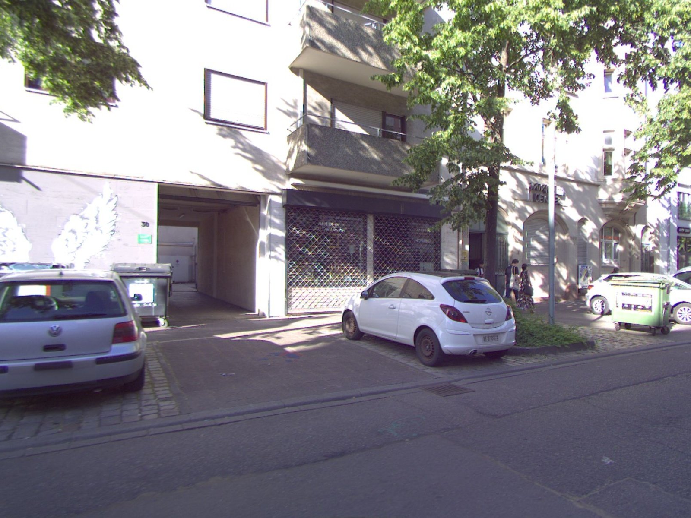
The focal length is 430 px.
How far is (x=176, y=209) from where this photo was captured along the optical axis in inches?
730

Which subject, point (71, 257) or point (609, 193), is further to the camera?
point (609, 193)

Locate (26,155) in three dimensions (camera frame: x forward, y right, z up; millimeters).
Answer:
(9671, -7039, 2203)

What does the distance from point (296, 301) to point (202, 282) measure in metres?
9.78

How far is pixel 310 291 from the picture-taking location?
12.9 meters

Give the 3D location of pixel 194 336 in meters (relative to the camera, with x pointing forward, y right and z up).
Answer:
(8.54, -2.98, -1.49)

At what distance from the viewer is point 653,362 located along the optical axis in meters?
6.80

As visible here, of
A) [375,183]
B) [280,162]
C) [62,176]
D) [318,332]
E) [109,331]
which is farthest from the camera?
[375,183]

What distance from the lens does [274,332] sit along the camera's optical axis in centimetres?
920

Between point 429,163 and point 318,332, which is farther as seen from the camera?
point 318,332

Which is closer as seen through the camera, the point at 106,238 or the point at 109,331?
the point at 109,331

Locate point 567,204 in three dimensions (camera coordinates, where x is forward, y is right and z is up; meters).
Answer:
(18.94, 10.09, 2.36)

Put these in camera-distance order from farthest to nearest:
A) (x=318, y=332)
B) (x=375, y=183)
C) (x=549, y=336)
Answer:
(x=375, y=183) > (x=318, y=332) > (x=549, y=336)

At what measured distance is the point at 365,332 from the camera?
9.31 meters

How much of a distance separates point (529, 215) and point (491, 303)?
13.1m

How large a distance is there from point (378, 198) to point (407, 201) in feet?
3.89

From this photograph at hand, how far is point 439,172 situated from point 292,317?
25.1 feet

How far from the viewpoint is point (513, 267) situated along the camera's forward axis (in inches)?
578

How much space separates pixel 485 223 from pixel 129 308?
752cm

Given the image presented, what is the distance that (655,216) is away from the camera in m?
22.7

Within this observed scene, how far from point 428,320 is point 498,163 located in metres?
4.94

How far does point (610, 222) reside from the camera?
2116 centimetres

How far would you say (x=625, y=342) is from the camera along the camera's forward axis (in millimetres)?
8709
